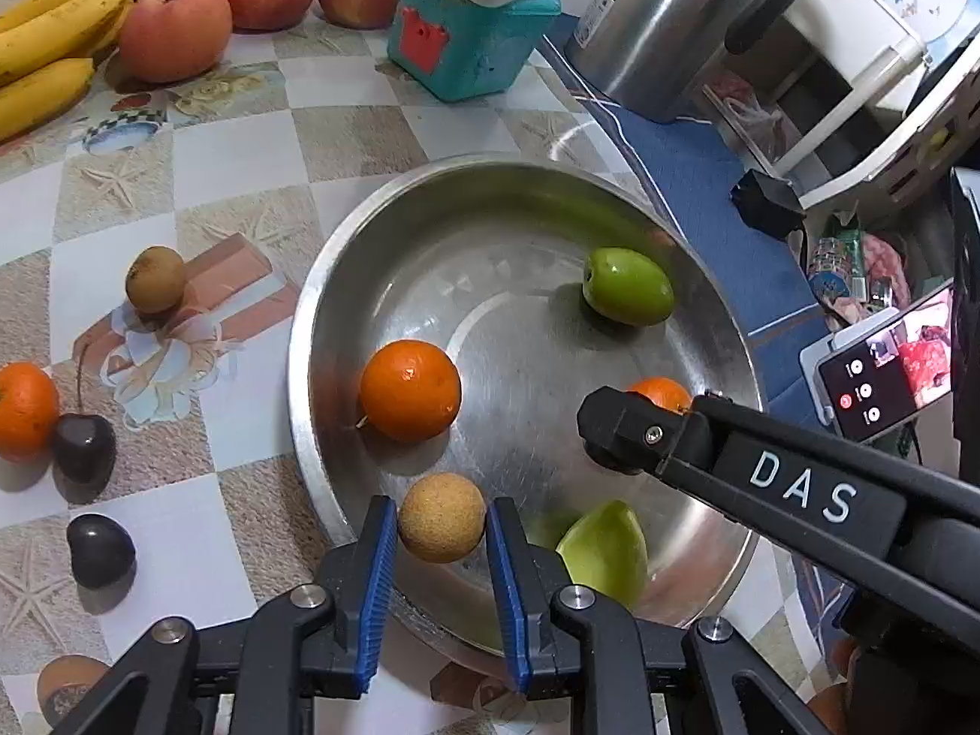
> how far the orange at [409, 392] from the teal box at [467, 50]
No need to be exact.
Estimated: 20 centimetres.
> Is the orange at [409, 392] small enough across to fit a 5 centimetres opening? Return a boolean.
True
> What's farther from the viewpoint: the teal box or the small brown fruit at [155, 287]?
The farther one is the teal box.
